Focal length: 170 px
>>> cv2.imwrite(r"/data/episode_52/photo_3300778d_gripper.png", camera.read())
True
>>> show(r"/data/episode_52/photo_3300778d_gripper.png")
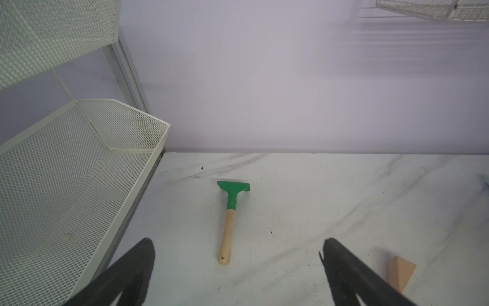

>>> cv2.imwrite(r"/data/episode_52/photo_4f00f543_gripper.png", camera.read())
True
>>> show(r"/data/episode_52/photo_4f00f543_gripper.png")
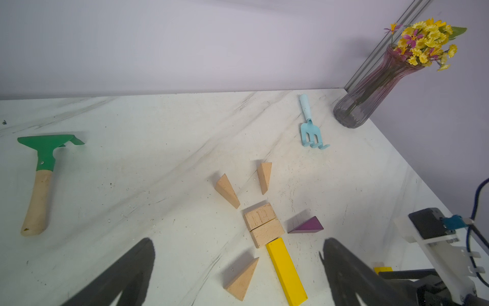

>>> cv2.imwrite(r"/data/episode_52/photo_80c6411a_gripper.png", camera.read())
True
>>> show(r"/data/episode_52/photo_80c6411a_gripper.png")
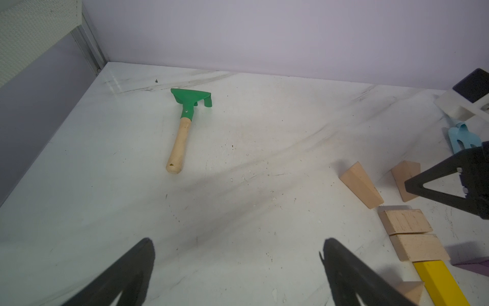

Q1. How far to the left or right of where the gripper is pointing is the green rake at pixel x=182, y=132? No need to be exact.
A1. 0.09 m to the left

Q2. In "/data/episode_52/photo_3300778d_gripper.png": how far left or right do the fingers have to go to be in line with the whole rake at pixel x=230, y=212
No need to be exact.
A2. 0.02 m to the left

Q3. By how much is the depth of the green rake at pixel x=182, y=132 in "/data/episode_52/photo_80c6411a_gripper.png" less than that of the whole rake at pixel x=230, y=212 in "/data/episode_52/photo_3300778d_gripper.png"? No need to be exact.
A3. 0.06 m

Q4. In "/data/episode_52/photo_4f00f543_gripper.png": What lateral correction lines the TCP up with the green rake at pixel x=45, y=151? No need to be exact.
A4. 0.32 m to the left

